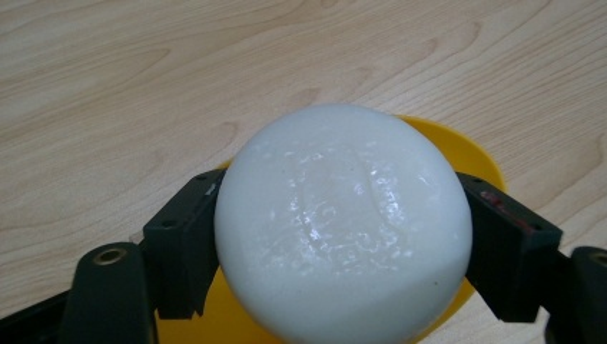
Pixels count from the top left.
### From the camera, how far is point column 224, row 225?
6.8 centimetres

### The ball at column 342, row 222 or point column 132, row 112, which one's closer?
the ball at column 342, row 222

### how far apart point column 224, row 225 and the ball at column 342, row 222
2.6 centimetres

